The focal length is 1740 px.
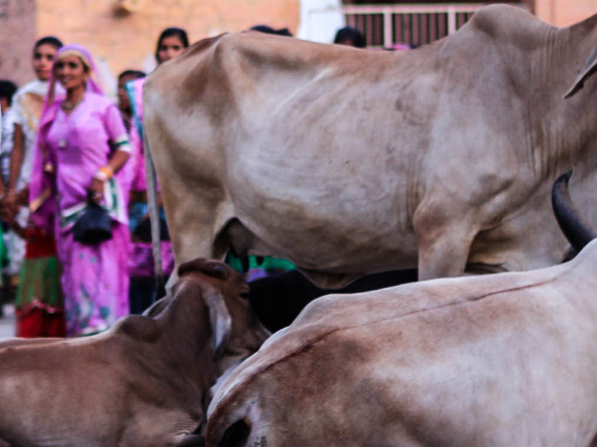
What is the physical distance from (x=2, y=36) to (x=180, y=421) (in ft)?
68.8

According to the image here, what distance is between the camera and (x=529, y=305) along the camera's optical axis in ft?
17.7

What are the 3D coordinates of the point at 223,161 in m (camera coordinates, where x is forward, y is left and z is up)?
(8.03, 0.35, 0.29)

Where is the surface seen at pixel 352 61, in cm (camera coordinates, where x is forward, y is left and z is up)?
(780, -24, 73)

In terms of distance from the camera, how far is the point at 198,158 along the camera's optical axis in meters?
8.13

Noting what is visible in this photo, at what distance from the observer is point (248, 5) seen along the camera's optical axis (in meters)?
26.2

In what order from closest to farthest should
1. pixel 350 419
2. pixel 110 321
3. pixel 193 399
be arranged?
pixel 350 419, pixel 193 399, pixel 110 321

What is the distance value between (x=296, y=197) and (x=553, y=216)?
1.15 metres

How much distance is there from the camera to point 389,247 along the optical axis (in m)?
7.48

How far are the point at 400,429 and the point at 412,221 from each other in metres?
2.28

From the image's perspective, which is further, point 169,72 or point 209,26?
point 209,26

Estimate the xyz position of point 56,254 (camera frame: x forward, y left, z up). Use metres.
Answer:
(10.25, 1.43, -0.19)

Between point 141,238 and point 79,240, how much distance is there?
140cm

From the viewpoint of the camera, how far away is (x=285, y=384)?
5194mm

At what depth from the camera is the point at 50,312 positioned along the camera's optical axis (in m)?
10.3

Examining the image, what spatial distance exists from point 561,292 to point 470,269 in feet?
6.22

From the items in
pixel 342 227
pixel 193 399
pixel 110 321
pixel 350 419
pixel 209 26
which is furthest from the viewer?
pixel 209 26

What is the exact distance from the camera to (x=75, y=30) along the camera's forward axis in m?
25.2

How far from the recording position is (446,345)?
521 centimetres

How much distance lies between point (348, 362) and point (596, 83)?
2.49 m

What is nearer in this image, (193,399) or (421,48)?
(193,399)

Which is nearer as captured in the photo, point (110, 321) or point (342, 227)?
point (342, 227)

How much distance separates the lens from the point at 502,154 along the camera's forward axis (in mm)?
7181
